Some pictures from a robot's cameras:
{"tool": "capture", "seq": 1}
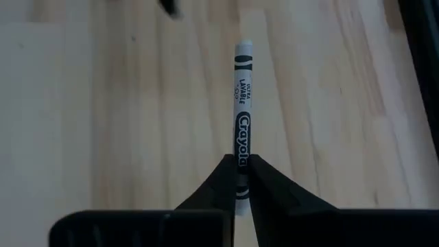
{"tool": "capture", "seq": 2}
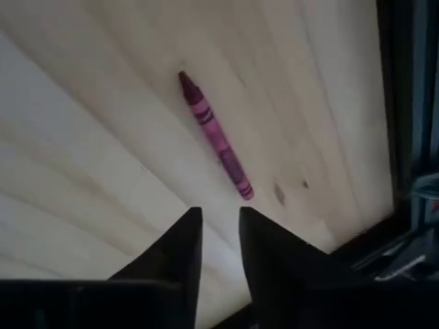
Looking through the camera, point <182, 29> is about 11.7 cm away.
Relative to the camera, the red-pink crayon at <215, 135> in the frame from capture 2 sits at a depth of 15.4 cm.
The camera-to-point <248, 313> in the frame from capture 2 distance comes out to 30.7 cm.
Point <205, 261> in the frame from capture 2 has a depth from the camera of 22.5 cm.
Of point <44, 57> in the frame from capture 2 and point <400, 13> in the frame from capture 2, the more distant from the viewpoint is point <400, 13> in the frame from capture 2.
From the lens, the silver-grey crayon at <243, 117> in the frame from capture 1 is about 10.3 cm away.
